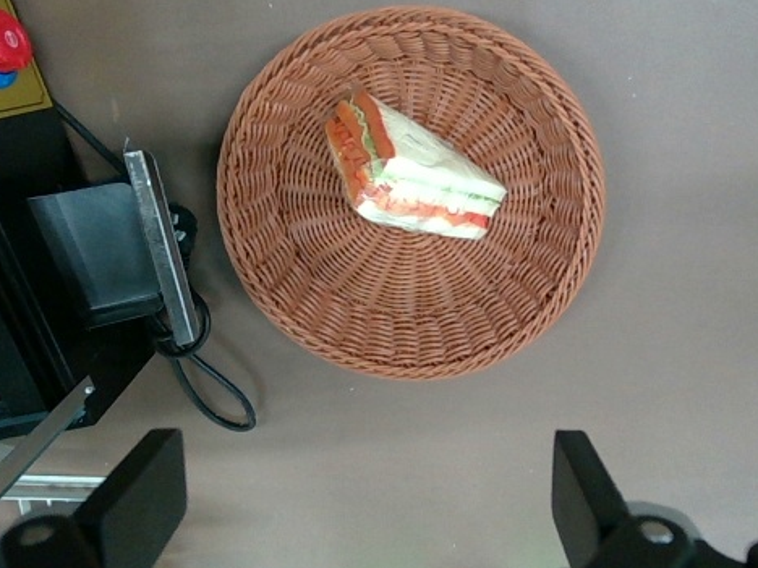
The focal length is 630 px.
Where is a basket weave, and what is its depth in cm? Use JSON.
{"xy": [392, 303], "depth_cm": 54.6}
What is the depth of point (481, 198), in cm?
47.5
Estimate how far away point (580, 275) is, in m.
0.487
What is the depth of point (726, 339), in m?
0.565
